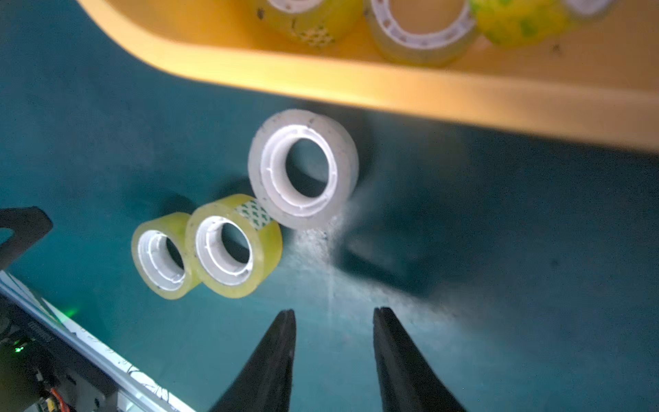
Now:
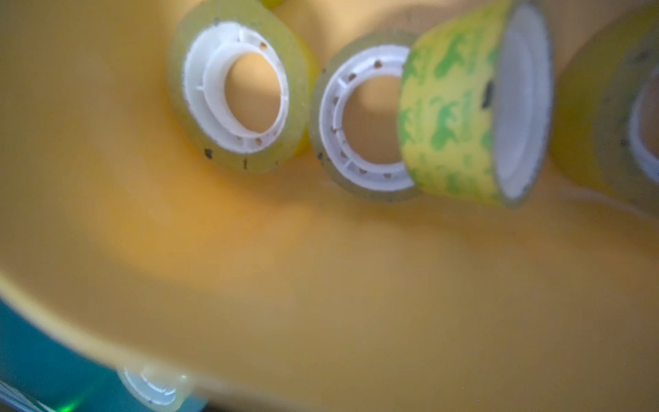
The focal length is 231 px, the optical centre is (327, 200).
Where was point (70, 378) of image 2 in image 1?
[82, 275]
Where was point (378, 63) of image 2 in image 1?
out of view
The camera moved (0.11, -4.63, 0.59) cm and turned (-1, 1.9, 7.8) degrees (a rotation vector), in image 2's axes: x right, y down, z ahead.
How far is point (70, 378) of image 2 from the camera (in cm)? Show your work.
Same point in image 1: (82, 275)
Lens distortion: small, but non-square pixels can throw off triangulation
Depth ≈ 17.6 cm
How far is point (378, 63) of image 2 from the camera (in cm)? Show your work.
Same point in image 1: out of view, so can't triangulate
Depth ≈ 7.0 cm
